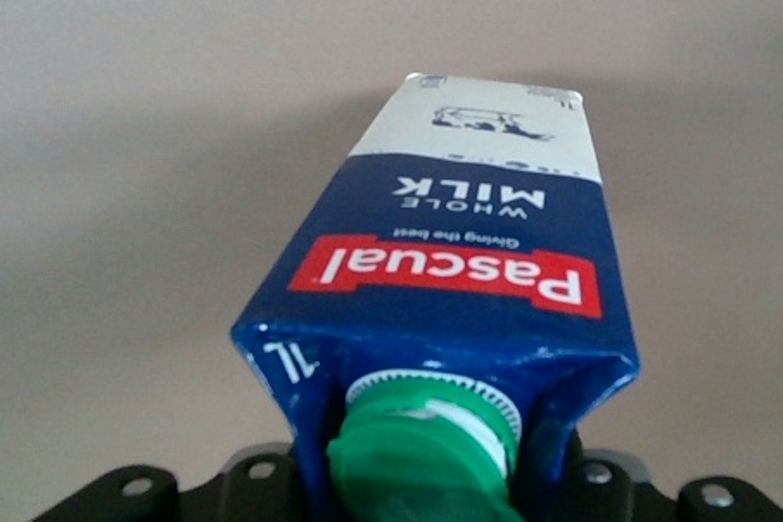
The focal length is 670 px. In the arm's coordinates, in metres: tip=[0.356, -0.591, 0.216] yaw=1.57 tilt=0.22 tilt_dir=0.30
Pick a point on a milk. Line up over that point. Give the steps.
Milk: pixel (450, 230)
Spot straight below the gripper: (444, 183)
Gap right in the picture ~ 0.003 m
Gap up in the picture ~ 0.058 m (as if seen from straight overhead; perspective puts the point's pixel below the landing spot)
Picture right, in the arm's axes = (cos(yaw), sin(yaw)) = (cos(1.57), sin(1.57)) = (0.001, 1.000)
Picture up, in the arm's axes = (-sin(yaw), cos(yaw)) = (-1.000, 0.001)
Move = gap right * picture right + gap up * picture up = 0.003 * (0.001, 1.000) + 0.058 * (-1.000, 0.001) = (-0.058, 0.003) m
Target = tip + move = (0.356, -0.591) + (-0.058, 0.003) = (0.298, -0.588) m
Length of the move = sqrt((-0.058)**2 + 0.003**2) = 0.058 m
Lined up to begin with (within 0.02 m)? 0.058 >= 0.02, so no
